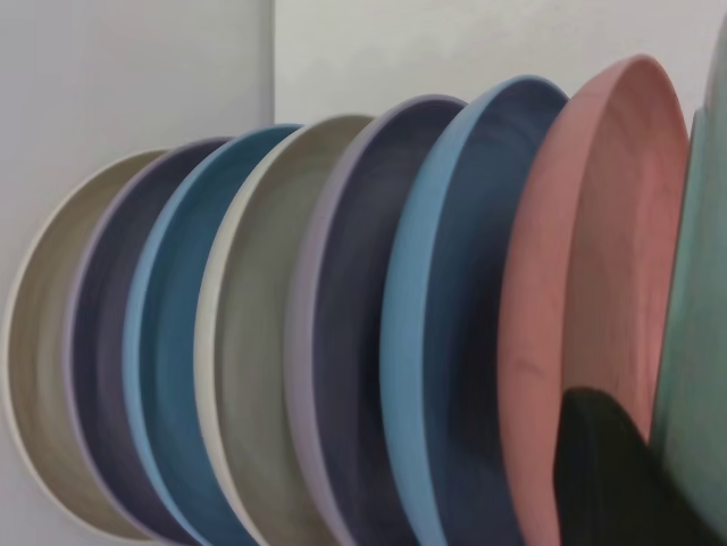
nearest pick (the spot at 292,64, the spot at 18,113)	spot at 18,113
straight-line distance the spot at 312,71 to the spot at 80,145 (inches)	6.9
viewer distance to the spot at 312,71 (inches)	17.9
